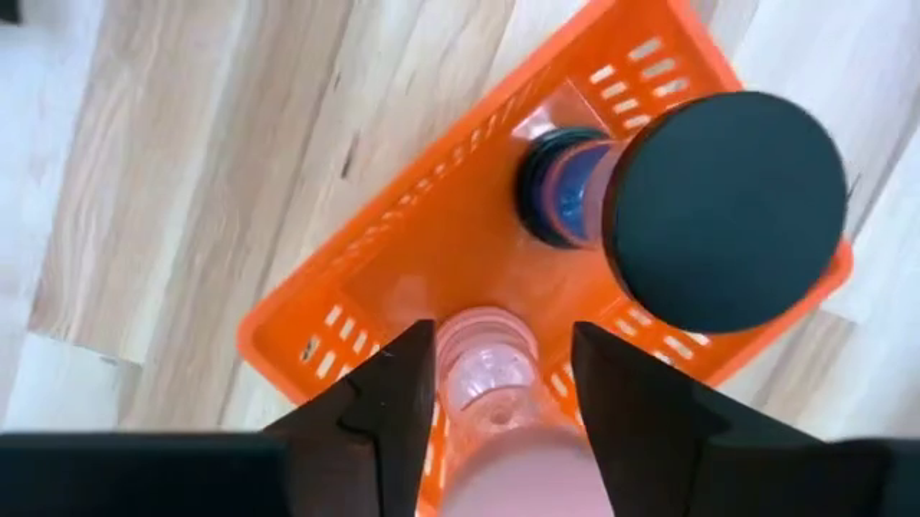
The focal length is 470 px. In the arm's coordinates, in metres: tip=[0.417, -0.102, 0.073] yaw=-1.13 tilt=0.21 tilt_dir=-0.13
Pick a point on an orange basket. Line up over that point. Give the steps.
Orange basket: pixel (360, 331)
Where the gripper would land: (464, 271)
Error right in the image ~ -0.042 m
Error up in the image ~ -0.022 m
Image right, in the arm's axes = (cos(yaw), sin(yaw)) = (cos(-1.13), sin(-1.13)) = (0.427, -0.904)
Image up, in the arm's axes = (-sin(yaw), cos(yaw)) = (0.904, 0.427)
Move = error right * image right + error up * image up = -0.042 * (0.427, -0.904) + (-0.022) * (0.904, 0.427) = (-0.038, 0.029) m
New position = tip + move = (0.417, -0.102) + (-0.038, 0.029) = (0.379, -0.073) m
Distance to move = sqrt((-0.038)**2 + 0.029**2) = 0.048 m
Lined up before moving (within 0.02 m)? 0.048 >= 0.02, so no
